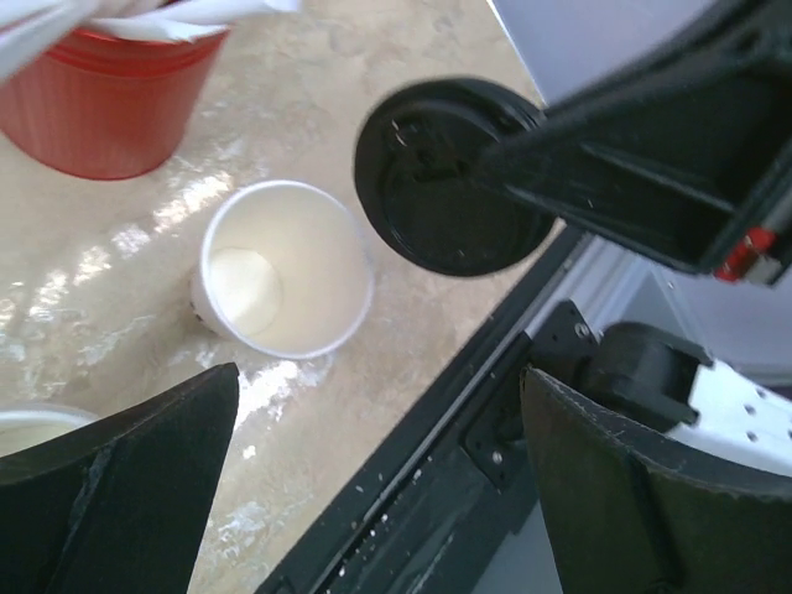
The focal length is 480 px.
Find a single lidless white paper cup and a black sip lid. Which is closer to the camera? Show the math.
Single lidless white paper cup: pixel (284, 270), depth ≈ 33.3 cm
Black sip lid: pixel (452, 178), depth ≈ 18.2 cm
Comparison: 18.2 < 33.3
Closer to the camera: black sip lid
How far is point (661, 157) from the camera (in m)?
0.149
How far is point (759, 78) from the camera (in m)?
0.130
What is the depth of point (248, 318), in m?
0.330
